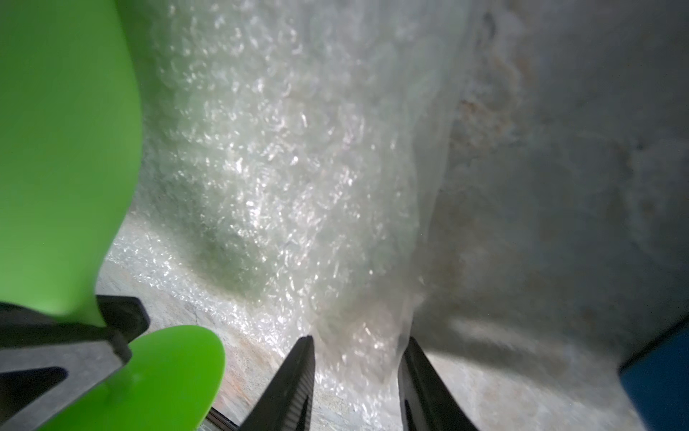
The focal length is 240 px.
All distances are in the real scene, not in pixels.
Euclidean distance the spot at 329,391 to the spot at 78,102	15.0 cm.
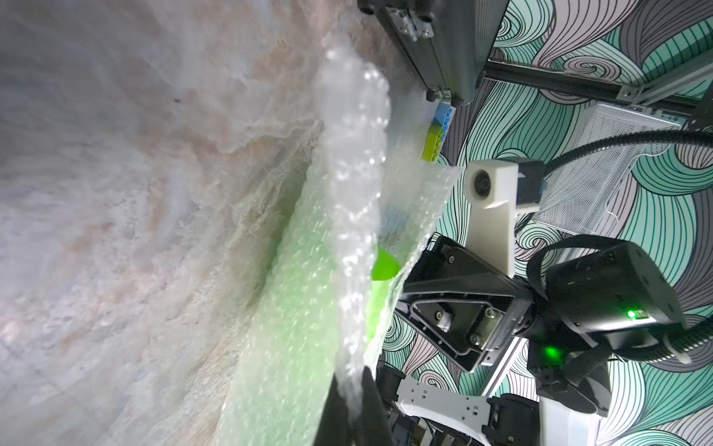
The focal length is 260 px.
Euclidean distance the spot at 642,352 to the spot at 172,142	34.1 cm.
